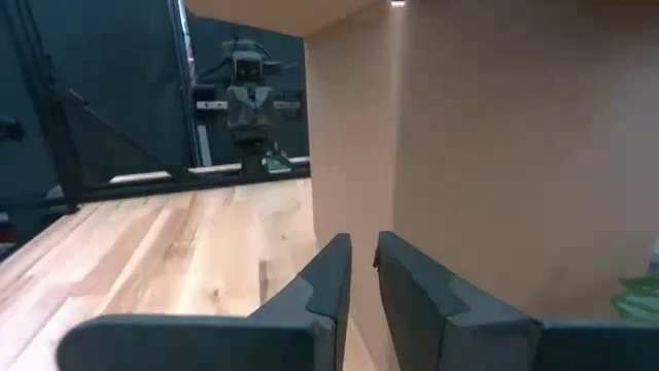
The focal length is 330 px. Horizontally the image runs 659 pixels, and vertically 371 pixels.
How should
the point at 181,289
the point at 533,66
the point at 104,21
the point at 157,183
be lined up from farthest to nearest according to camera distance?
the point at 104,21 > the point at 157,183 > the point at 181,289 > the point at 533,66

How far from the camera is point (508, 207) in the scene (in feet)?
0.691

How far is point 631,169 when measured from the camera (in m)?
0.228

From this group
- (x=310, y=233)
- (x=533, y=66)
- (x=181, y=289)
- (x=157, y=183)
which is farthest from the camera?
(x=157, y=183)

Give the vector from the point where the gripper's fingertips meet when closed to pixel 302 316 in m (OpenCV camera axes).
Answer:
(-0.015, 0.003, -0.052)

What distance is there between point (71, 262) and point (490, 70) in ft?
1.854

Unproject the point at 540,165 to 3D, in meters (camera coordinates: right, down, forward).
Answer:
(0.132, -0.014, 0.208)

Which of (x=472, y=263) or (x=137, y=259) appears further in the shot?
(x=137, y=259)

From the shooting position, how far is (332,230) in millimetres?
352

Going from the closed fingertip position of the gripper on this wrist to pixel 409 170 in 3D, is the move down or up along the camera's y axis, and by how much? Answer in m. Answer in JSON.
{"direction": "up", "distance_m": 0.028}

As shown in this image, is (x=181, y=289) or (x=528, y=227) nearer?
(x=528, y=227)

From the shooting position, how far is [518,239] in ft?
0.727

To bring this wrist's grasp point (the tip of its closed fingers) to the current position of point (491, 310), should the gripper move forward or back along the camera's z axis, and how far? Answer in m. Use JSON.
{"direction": "back", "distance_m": 0.051}

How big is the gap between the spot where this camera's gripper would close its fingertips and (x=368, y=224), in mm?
133

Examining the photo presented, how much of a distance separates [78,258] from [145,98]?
2.812ft

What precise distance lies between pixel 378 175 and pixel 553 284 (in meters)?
0.163

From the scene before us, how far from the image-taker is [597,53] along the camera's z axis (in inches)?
7.51

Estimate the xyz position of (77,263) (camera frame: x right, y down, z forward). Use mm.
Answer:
(-355, 107, 467)

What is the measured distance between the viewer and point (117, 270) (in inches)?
17.50

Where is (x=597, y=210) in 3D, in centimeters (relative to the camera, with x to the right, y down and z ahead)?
(19.0, 1.6, 23.4)

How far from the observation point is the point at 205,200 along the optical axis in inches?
26.61

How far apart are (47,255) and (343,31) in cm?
54.4

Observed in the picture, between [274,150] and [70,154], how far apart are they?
0.406 metres

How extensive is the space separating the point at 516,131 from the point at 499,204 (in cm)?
4.6

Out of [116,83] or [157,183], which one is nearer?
[157,183]

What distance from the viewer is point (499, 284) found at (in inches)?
9.01

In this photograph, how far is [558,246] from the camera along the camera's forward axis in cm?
23.7
